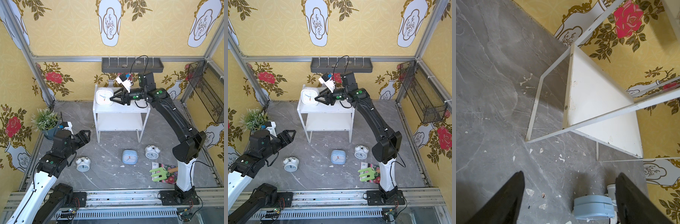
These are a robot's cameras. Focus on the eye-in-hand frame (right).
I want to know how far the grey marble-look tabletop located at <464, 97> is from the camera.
25.9 cm.
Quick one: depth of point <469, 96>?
26.5 cm.
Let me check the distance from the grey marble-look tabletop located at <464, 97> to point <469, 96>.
0.8 cm.
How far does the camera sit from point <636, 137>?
37.1 cm.
